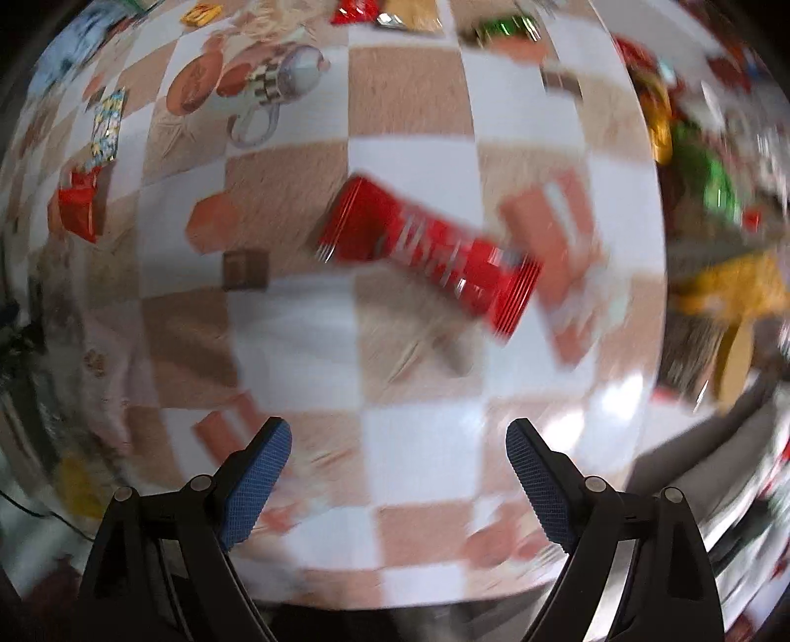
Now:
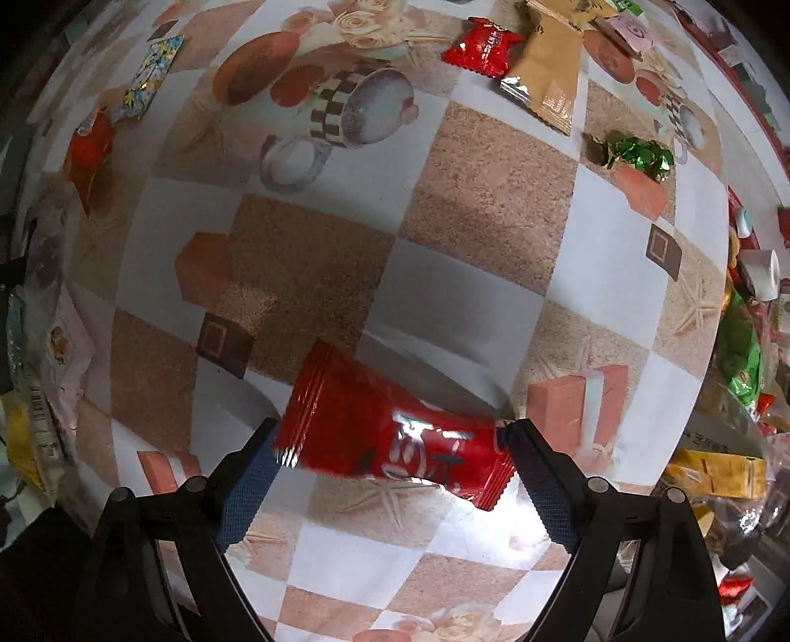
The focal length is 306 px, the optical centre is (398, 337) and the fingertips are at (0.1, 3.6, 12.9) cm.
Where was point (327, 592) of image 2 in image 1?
[416, 499]
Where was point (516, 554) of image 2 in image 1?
[569, 379]
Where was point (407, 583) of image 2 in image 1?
[484, 450]
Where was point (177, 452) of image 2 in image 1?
[229, 400]
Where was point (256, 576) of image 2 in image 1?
[340, 512]
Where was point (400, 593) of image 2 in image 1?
[483, 468]
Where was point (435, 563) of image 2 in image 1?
[503, 407]
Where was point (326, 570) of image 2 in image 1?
[405, 465]
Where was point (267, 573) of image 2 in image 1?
[350, 501]
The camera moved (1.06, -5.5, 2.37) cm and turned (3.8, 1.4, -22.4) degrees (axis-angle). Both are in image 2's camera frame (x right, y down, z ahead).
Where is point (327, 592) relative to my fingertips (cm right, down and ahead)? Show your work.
Same point in image 1: (416, 499)
Lens distortion: too large to triangulate
Depth by eye: about 13.9 cm
Right of the camera: about -4.5 cm
Down from the camera: about 16.1 cm
Offset = (right, down, depth) - fingertips = (-4.5, 16.1, 13.9) - (0.1, 3.6, 12.9) = (-4.6, 12.5, 1.0) cm
Is that point where the fingertips would close? no
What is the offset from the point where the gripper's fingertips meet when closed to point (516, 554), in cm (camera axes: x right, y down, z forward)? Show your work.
Same point in image 1: (569, 379)
Lens distortion: too large to triangulate
Depth by eye: about 13.9 cm
Right of the camera: about 7.1 cm
Down from the camera: about 13.1 cm
Offset = (right, down, depth) - fingertips = (7.1, 13.1, 13.9) - (0.1, 3.6, 12.9) = (7.0, 9.5, 1.0) cm
Is that point where the fingertips would close? no
